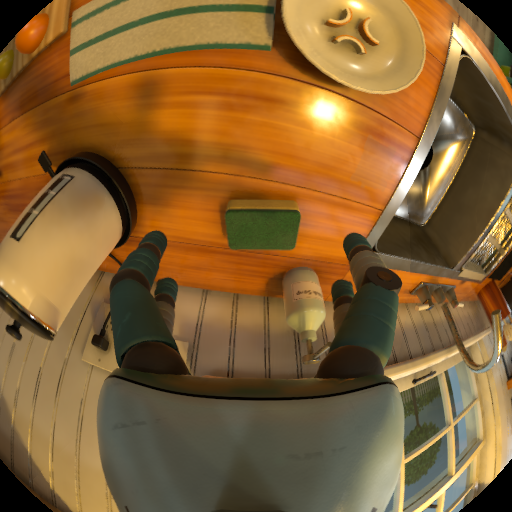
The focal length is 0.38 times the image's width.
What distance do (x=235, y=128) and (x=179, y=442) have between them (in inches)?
9.43

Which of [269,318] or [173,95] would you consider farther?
[269,318]

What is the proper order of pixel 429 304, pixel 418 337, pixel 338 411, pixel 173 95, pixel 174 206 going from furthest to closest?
pixel 418 337
pixel 429 304
pixel 174 206
pixel 173 95
pixel 338 411

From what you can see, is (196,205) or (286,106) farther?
(196,205)

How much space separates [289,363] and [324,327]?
0.120 meters

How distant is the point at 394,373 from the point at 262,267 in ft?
1.152

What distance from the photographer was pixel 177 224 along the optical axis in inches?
11.16

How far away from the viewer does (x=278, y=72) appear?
13.8 cm

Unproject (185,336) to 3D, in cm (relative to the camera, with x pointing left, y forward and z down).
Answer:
(13.1, 32.8, 14.9)

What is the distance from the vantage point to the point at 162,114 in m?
0.166

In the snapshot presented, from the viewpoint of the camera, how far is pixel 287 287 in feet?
1.104

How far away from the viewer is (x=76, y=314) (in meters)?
0.285

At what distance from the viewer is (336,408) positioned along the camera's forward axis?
2.6 cm

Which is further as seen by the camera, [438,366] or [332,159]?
[438,366]

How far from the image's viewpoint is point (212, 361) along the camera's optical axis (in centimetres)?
30.7

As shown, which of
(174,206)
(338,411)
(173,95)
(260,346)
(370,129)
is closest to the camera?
(338,411)

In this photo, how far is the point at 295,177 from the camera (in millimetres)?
230

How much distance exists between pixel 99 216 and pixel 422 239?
714mm

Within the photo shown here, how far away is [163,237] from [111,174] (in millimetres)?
184

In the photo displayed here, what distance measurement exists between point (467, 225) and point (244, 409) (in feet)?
2.188

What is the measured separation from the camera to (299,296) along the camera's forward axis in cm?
30.7

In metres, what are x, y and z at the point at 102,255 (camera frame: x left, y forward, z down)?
(0.207, 0.210, -0.001)

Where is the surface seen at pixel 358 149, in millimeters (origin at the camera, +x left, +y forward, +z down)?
(-127, 195, -131)
